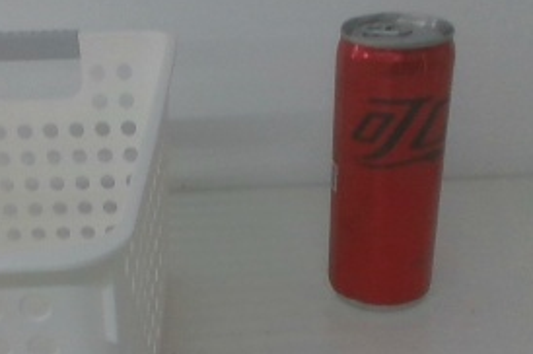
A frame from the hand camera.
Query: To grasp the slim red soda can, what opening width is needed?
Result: My estimate is 2.1 in.
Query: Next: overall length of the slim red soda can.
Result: Somewhere around 5.9 in.
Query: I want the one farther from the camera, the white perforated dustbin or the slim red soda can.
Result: The slim red soda can, I'd say.
